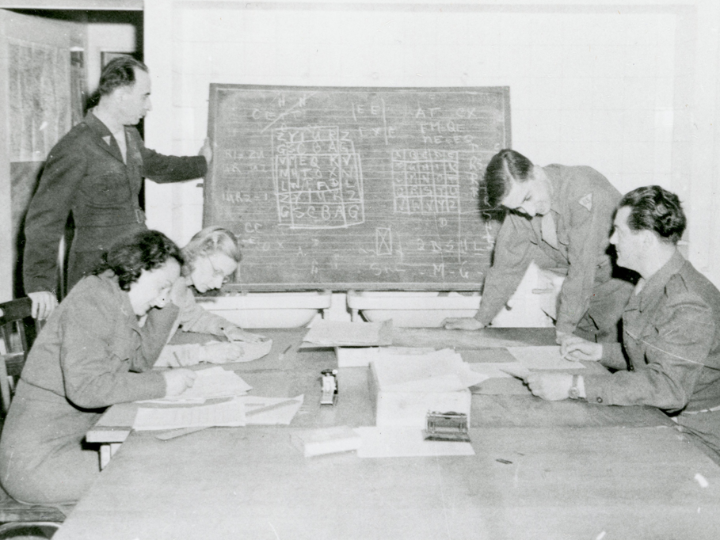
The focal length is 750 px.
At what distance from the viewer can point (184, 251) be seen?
289 cm

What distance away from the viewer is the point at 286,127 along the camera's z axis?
13.4 ft

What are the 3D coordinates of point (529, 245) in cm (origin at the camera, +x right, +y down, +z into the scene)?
(74, -11, 327)

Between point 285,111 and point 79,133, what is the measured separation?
3.93ft

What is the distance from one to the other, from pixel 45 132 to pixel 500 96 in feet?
8.74

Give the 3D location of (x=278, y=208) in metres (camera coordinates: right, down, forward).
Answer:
(-0.44, -0.33, 4.08)

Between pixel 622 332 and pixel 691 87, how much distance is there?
2.15 m

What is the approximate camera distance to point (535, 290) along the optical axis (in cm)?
401

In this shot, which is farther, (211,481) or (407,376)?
(407,376)

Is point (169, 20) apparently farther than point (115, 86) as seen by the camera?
Yes

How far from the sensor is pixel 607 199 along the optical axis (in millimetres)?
3033

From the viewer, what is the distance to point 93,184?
3.24 meters

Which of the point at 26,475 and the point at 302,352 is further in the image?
the point at 302,352

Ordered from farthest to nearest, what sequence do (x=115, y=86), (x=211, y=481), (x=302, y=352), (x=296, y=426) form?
(x=115, y=86) > (x=302, y=352) > (x=296, y=426) > (x=211, y=481)

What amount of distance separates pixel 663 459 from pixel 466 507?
0.52 metres

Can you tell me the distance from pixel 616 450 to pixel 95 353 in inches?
54.0

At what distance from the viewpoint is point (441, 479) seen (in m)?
1.55

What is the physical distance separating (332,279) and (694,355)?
2300 millimetres

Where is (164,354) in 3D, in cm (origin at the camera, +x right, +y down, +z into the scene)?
(-66, 28, 253)

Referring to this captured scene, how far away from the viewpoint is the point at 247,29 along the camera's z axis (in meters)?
4.12

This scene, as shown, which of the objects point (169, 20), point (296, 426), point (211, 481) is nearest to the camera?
point (211, 481)

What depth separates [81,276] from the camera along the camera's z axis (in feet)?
10.7

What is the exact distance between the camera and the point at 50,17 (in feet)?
15.5
